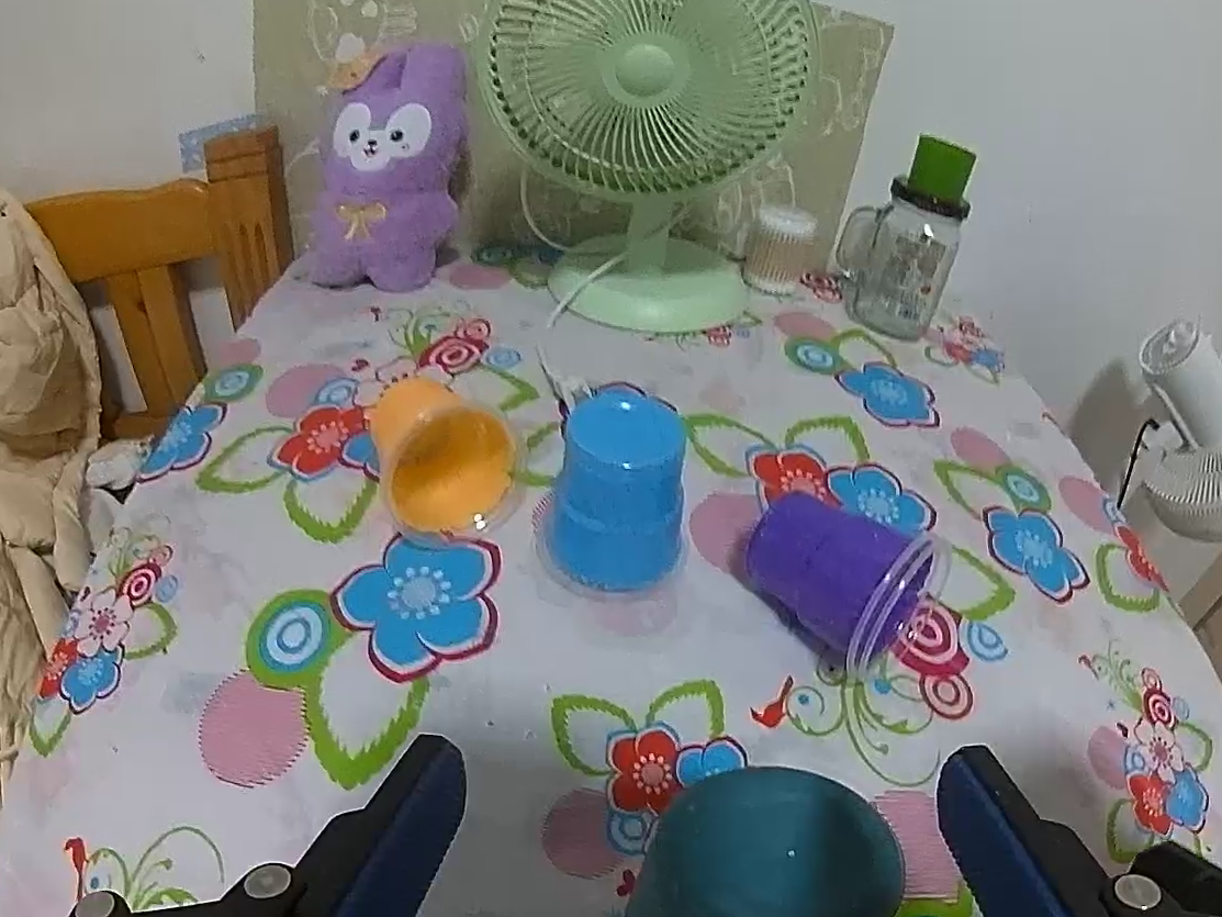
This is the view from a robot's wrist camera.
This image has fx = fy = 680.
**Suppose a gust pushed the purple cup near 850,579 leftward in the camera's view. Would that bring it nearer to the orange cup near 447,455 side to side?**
yes

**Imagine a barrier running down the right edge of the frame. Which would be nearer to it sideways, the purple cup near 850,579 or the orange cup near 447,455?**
the purple cup

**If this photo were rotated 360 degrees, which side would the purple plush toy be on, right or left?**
left

